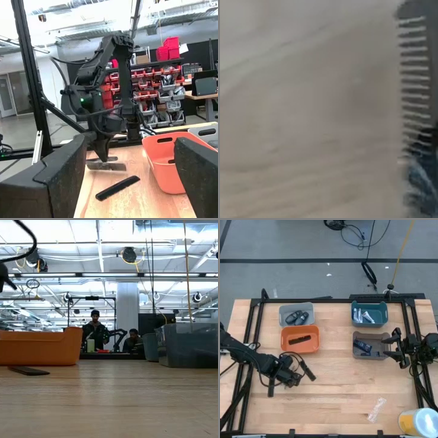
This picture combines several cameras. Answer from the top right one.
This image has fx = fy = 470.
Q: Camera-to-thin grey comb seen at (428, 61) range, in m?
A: I'd say 0.137 meters.
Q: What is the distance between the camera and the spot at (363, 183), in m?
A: It's about 0.143 meters away.
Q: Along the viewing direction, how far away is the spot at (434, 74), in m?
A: Approximately 0.136 meters.
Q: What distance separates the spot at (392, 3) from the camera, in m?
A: It's 0.138 meters away.
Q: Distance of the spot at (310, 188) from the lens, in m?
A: 0.144 meters or so.
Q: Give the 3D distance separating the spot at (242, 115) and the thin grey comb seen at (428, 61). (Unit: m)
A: Around 0.056 meters.
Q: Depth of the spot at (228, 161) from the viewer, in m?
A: It's roughly 0.144 meters from the lens.
